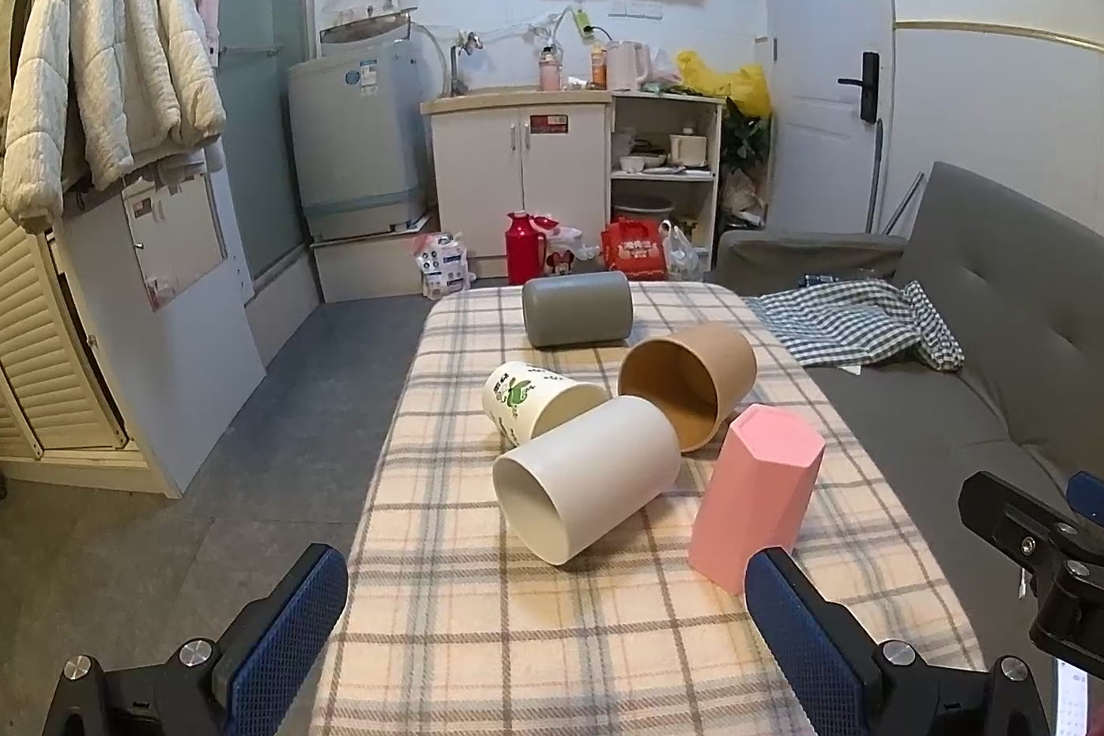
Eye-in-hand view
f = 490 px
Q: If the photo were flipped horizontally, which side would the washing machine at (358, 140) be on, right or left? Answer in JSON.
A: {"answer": "right"}
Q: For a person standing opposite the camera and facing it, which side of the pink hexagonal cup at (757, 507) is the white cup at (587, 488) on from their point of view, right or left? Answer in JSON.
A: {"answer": "right"}
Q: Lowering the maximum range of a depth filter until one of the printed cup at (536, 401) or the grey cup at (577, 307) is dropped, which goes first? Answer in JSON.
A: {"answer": "the grey cup"}
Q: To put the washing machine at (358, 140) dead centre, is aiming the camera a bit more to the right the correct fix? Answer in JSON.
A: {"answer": "no"}
